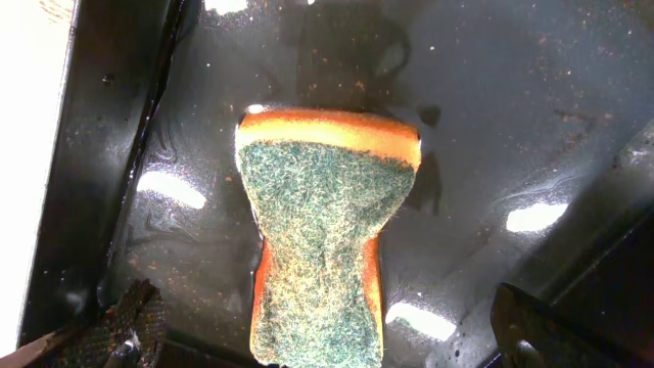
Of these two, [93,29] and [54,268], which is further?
[54,268]

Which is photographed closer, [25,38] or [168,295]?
[25,38]

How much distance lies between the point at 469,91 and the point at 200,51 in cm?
8.7

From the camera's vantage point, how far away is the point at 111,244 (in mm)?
133

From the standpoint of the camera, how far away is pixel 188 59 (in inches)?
4.13

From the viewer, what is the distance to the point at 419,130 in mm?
113

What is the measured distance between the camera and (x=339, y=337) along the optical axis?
119mm

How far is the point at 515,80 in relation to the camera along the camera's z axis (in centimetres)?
10.5

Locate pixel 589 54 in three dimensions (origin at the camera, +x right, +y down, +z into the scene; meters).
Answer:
(0.081, -0.040, 0.102)

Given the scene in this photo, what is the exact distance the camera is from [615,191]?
0.120 m

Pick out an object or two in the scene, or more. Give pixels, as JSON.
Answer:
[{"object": "green-and-orange sponge", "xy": [322, 205]}]

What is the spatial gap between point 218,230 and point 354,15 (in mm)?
91

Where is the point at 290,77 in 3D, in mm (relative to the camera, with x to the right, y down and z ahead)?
(-12, -35, 107)

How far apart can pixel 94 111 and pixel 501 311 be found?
125 mm

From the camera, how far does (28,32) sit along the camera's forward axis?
0.341 feet

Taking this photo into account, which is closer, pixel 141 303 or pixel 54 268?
pixel 141 303

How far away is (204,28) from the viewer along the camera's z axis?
0.332 ft

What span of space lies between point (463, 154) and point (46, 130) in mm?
147
